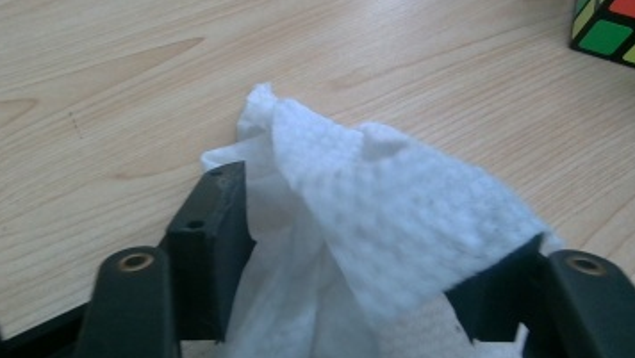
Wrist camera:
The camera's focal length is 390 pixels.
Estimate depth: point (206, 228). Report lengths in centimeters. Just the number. 7.3
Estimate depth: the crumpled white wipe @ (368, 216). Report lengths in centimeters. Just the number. 8.2
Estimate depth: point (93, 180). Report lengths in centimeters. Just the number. 13.4
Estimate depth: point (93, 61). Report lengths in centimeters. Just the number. 16.1
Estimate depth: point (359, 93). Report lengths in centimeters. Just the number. 16.2
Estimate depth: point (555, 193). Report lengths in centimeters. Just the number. 14.4
